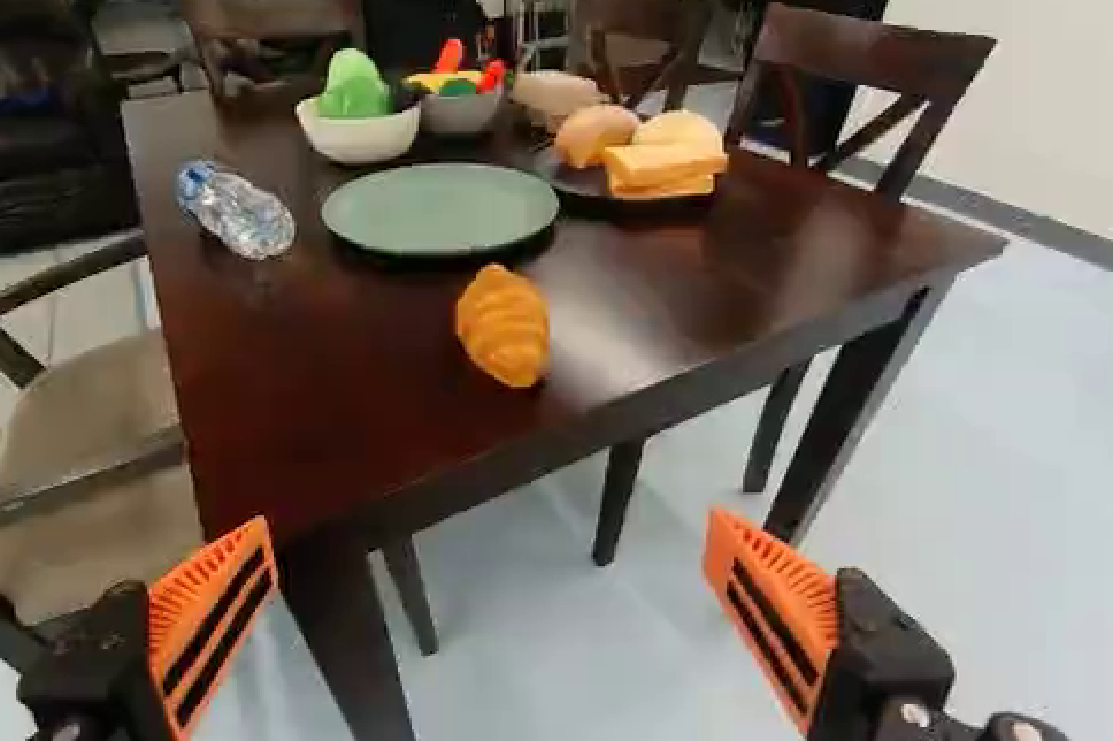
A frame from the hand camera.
> If the arm was aimed at the plastic bottle at column 235, row 210 but stopped at the orange-brown croissant, on which side of its target did it miss, left or right?
right
> When the orange-brown croissant is pulled away from the plastic bottle at column 235, row 210, which side of the orange-brown croissant goes last, right or left?
left
> If the items were numbered upward starting from the bottom of the picture, which of the plastic bottle at column 235, row 210 or the orange-brown croissant gets the smaller number?
the orange-brown croissant
